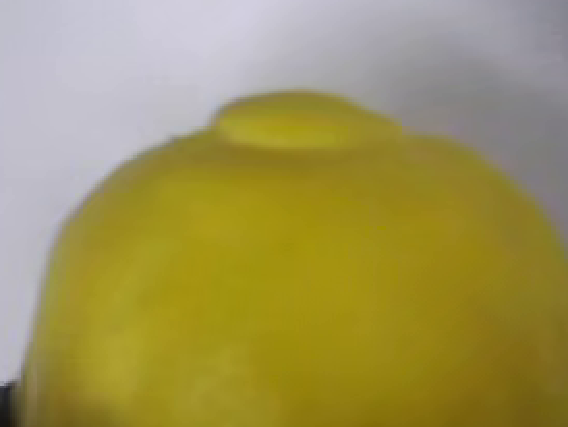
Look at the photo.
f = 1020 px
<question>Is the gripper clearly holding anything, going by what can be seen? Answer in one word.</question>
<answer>Unclear</answer>
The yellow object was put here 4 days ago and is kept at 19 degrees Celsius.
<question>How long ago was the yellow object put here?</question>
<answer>4 days ago</answer>
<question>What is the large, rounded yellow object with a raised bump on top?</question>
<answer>It looks like a lemon</answer>
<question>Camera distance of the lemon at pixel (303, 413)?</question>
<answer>8.4 centimeters</answer>
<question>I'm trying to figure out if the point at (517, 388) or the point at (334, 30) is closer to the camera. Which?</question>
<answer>the point at (517, 388)</answer>
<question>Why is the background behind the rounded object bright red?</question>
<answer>The background isn't bright red; it is a pale greyish white.</answer>
